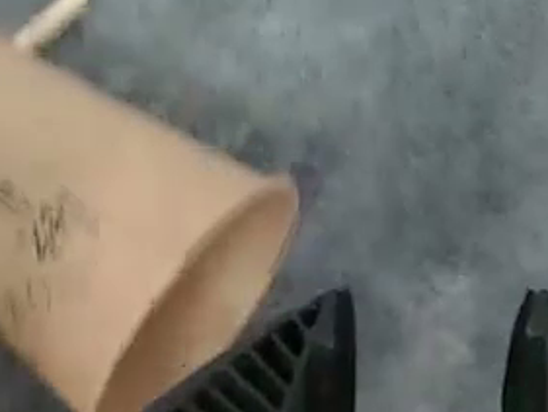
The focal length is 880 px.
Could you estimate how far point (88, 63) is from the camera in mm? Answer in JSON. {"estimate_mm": 283}
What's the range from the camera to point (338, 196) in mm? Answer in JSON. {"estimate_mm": 270}
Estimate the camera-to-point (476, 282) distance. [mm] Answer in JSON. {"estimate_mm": 262}
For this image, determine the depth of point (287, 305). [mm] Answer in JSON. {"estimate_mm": 261}
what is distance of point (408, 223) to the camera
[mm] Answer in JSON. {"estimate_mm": 267}
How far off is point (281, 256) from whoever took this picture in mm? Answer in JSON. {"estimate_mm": 247}
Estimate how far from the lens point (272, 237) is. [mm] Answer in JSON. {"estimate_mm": 239}
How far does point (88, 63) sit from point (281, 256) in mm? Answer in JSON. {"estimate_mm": 91}
